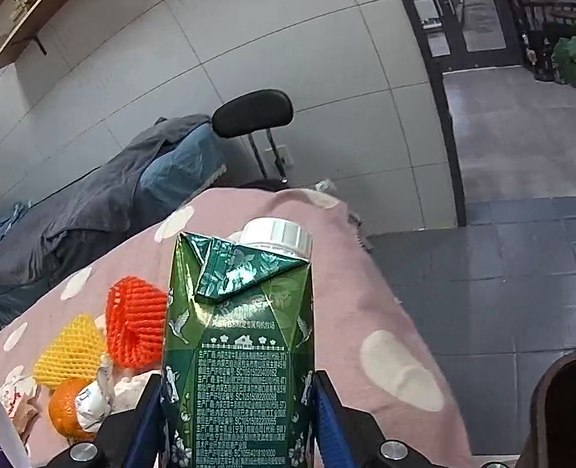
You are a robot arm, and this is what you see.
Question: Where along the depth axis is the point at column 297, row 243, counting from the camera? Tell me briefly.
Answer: It's roughly 13 cm from the lens.

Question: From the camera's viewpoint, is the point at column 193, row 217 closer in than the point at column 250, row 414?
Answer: No

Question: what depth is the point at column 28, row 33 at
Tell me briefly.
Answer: The camera is 115 cm from the point at column 28, row 33.

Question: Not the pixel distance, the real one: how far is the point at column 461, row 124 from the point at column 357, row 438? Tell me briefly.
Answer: About 283 cm, straight-line.

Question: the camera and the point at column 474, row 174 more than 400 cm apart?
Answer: No

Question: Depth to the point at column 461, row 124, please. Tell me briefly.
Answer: The depth is 244 cm.

